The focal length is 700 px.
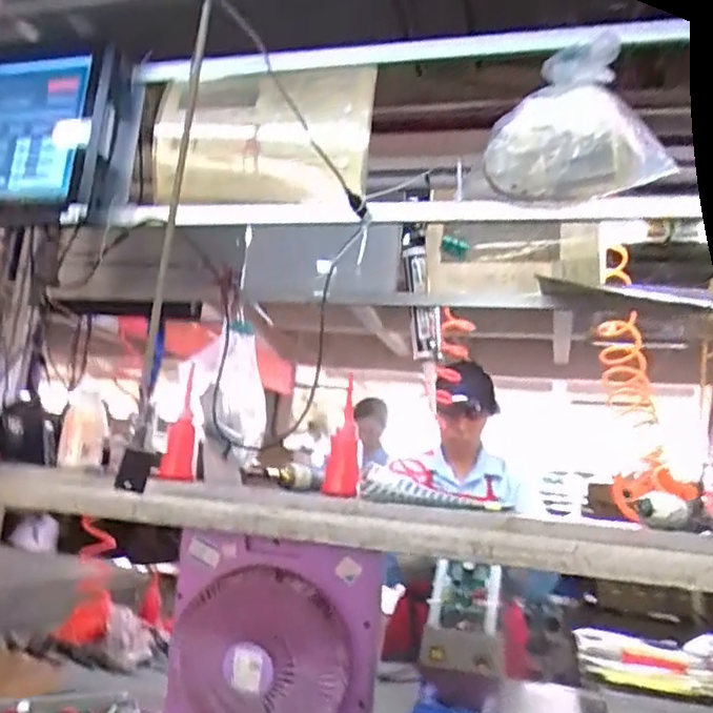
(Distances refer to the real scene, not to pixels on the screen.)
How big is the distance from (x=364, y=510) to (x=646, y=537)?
1.112 feet

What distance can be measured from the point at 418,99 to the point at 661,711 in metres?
1.498

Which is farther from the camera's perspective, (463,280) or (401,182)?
(401,182)

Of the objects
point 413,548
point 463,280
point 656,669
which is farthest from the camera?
point 656,669

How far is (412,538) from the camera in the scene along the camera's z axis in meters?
0.852

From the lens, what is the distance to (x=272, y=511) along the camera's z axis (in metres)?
0.918

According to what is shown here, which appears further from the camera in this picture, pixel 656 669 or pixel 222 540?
pixel 656 669

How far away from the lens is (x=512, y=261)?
4.367ft

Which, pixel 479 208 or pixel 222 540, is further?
pixel 222 540

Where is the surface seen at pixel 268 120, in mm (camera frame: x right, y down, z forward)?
(-133, -357, 1056)

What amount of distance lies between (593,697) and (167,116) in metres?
1.574

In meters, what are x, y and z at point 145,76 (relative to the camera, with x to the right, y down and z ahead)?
(-0.322, -0.428, 1.065)

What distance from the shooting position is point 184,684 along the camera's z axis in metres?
0.981

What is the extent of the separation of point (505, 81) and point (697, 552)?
3.555 feet

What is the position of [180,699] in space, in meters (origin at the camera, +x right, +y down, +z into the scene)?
(-0.247, 0.481, 0.978)

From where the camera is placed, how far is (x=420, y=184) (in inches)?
55.56

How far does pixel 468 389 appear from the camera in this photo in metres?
1.909

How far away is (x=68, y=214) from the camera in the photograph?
3.182ft

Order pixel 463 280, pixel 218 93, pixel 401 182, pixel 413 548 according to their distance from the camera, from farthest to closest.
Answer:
pixel 401 182, pixel 463 280, pixel 218 93, pixel 413 548

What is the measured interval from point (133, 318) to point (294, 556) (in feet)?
2.467

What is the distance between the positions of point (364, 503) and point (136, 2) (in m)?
0.957

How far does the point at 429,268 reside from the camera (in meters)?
1.361

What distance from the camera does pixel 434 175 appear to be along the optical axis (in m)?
1.422
